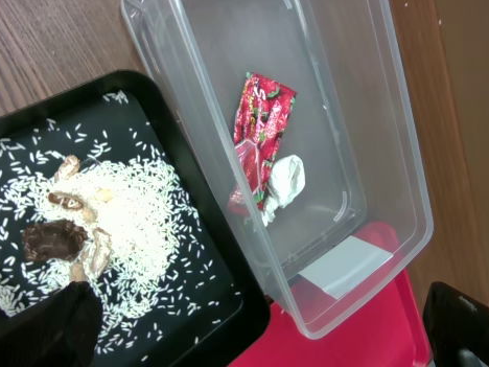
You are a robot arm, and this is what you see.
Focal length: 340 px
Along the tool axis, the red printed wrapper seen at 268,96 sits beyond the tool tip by twenty-six centimetres.
